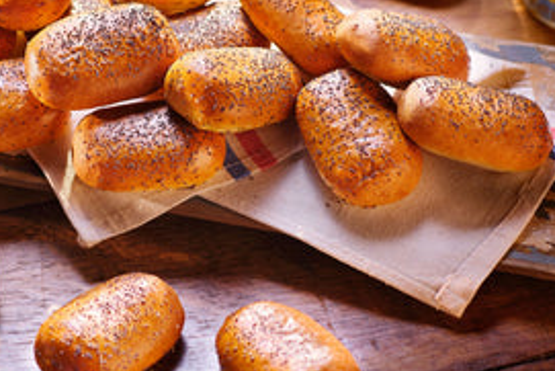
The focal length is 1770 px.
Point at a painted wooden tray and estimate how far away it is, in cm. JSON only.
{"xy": [553, 244], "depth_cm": 76.5}
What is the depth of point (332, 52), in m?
0.814
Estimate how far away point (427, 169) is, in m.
0.790
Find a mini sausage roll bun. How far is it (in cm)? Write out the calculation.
Position in the image: (101, 56)
Opposite edges: (27, 76), (175, 35)
Size in the image = sqrt((175 - 27)^2 + (76 - 35)^2) = 154 px
True size ≈ 6.8 cm
Distance from the camera = focal length * true size / size in the image = 1770 * 6.8 / 154 = 78.2 cm
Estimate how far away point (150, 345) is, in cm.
72.5
